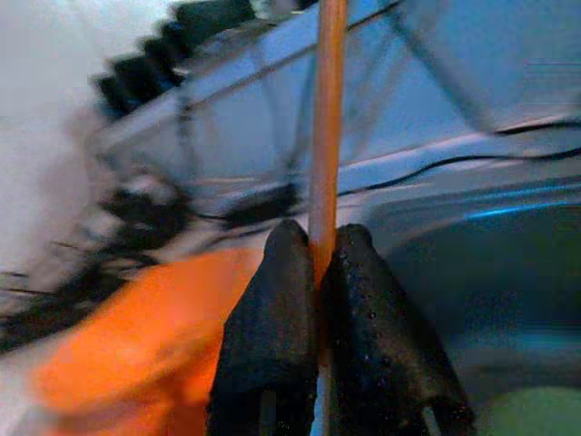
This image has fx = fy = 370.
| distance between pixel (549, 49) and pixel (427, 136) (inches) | 5.4 |
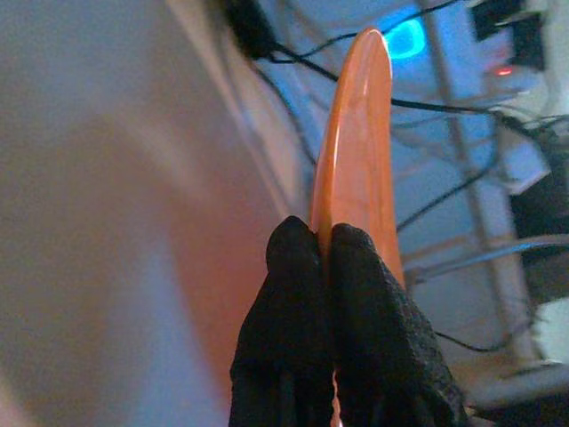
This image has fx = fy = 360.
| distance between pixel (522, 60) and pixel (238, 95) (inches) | 14.8 |
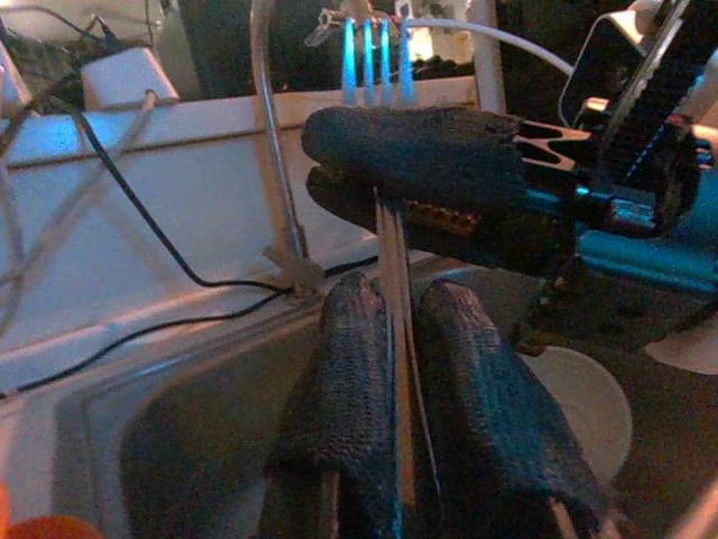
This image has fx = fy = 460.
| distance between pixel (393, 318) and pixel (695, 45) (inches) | 3.2 |
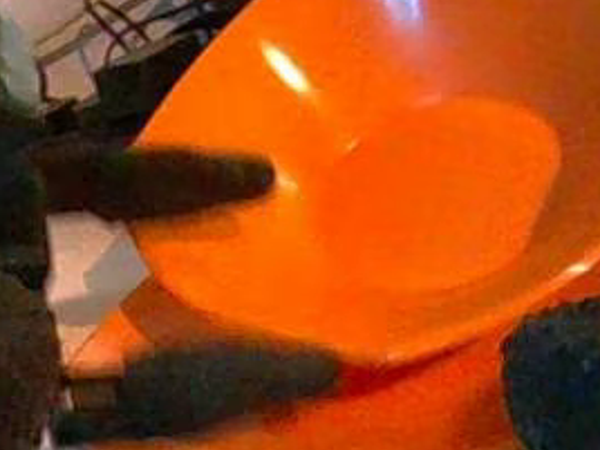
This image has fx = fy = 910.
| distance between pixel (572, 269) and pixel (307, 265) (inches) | 4.1 |
